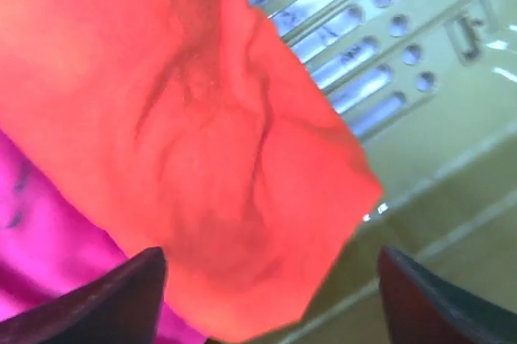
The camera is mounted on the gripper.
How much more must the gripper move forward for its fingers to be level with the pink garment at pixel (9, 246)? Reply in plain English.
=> Roughly 0.013 metres ahead of the tips.
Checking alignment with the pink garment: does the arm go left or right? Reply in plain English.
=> Left, no doubt.
